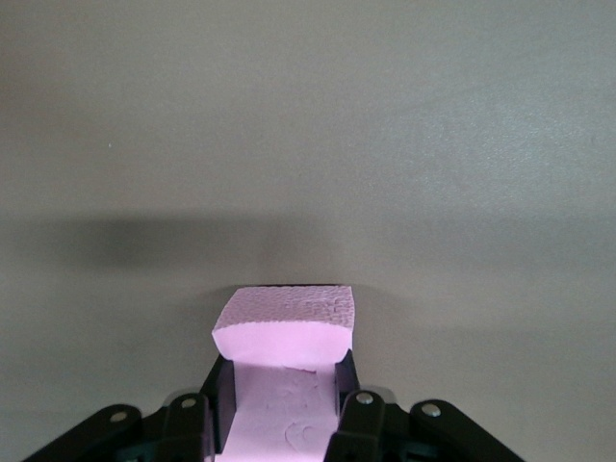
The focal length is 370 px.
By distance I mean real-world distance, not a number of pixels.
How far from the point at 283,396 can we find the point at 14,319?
18.5cm

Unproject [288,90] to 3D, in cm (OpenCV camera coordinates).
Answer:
(-1.2, -7.6, 19.8)

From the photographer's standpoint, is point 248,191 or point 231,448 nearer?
point 231,448

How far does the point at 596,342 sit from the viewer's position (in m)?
0.204

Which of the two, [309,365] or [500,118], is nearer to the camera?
[309,365]

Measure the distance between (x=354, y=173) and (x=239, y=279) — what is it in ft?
0.284

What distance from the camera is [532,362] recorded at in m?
0.207

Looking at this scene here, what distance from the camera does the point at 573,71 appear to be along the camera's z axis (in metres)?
0.190

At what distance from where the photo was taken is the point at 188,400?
0.115 m

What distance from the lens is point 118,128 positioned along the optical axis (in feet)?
0.674

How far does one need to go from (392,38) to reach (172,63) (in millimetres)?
118

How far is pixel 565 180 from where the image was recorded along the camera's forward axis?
0.643 feet

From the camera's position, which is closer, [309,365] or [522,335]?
[309,365]

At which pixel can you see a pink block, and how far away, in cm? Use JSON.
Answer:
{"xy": [286, 332], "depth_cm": 13.9}

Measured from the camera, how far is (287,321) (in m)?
0.138

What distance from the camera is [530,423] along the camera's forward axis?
0.691 feet

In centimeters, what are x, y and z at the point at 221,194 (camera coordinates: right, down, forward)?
(-4.9, -2.1, 20.5)

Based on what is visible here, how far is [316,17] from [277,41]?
0.077 feet
